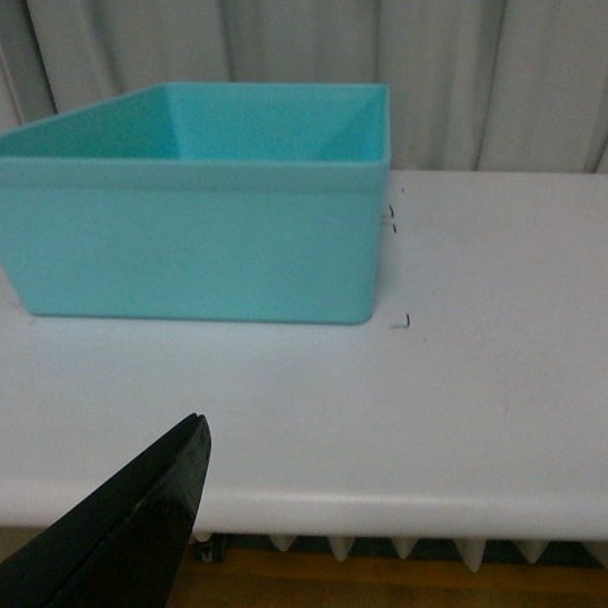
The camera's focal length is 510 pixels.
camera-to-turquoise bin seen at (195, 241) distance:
0.316 metres
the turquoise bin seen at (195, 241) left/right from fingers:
0.111 metres to the left
